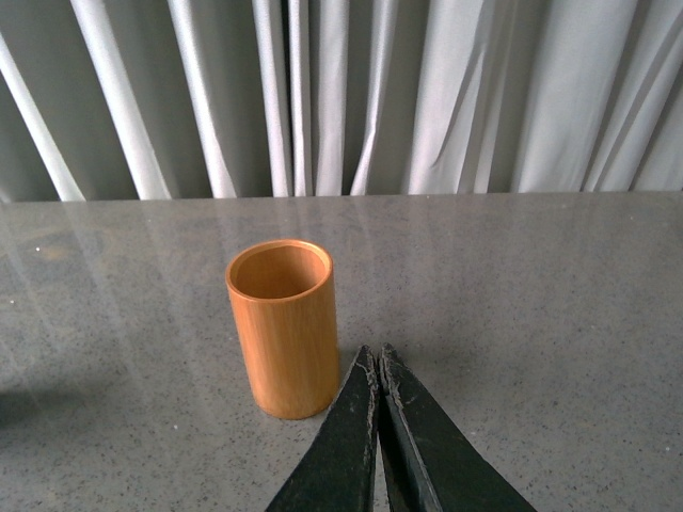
### How far away from the viewer does the spot at pixel (189, 163) sit?
[A] 720 mm
[B] 1182 mm
A

### Who is nearer to the camera, the spot at pixel (352, 372) or the spot at pixel (77, 267)?
[A] the spot at pixel (77, 267)
[B] the spot at pixel (352, 372)
B

### What's the z-distance of the spot at pixel (478, 262) from the camera?
[A] 304 mm
[B] 170 mm
[C] 972 mm
[D] 543 mm
D

